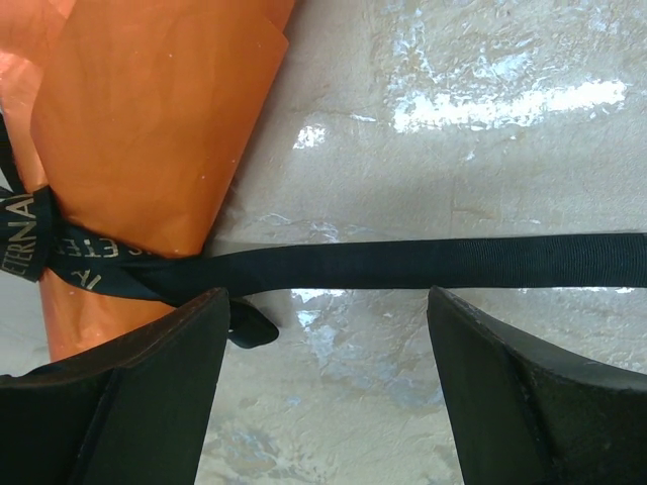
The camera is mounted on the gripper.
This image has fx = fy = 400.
Please estimate the fingertips' distance from the orange paper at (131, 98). Answer in centimetres. Reply in plain English.
The straight-line distance between the gripper tips and the orange paper is 10.8 centimetres.
